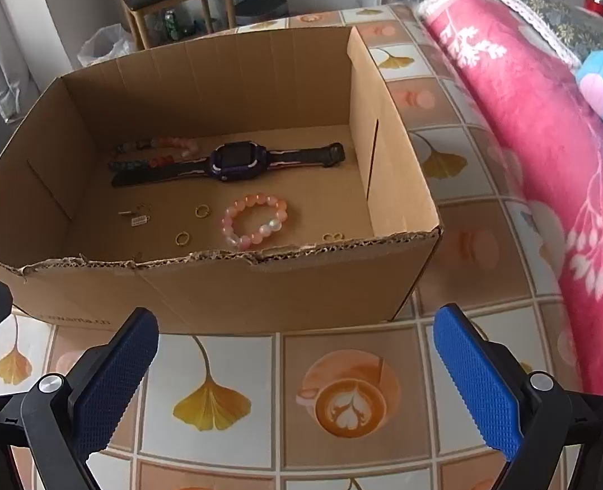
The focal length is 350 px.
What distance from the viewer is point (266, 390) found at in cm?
20.7

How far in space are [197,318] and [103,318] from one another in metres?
0.072

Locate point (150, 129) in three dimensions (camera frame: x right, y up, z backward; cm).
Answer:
(-15.8, 11.8, -31.9)

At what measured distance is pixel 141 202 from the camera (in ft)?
0.956

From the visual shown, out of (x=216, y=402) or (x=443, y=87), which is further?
(x=443, y=87)

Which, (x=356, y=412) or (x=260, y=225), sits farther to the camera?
(x=260, y=225)

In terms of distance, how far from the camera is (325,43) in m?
0.257

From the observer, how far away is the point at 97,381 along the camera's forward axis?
0.231 ft

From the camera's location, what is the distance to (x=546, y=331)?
20.1cm

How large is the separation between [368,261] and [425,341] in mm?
107

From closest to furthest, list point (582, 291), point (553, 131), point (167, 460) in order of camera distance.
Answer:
point (167, 460) < point (582, 291) < point (553, 131)

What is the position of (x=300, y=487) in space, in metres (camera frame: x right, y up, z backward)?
(0.000, -0.148, -0.171)

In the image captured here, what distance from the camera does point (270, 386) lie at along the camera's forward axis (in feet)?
0.683

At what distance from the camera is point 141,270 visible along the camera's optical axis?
0.461ft

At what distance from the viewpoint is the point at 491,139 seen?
308mm

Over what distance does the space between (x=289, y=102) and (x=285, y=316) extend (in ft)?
0.680

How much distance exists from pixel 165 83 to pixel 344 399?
0.986 ft
